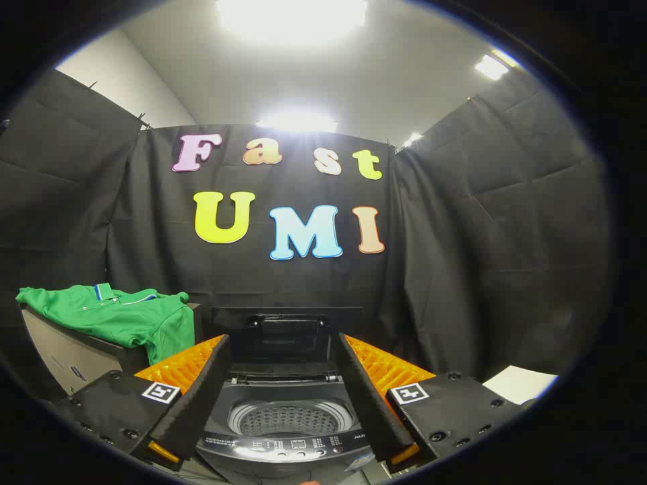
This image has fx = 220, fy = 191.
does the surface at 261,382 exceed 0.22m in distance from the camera yes
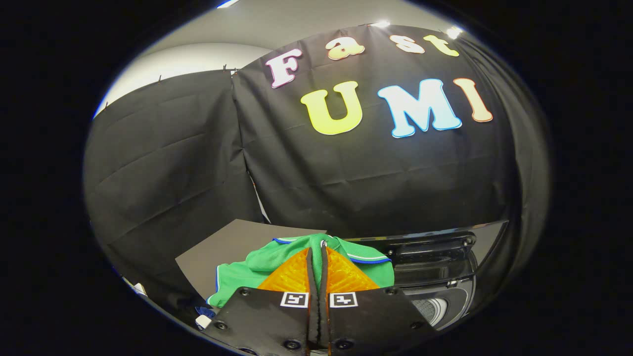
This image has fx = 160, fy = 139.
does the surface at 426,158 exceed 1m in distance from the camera no
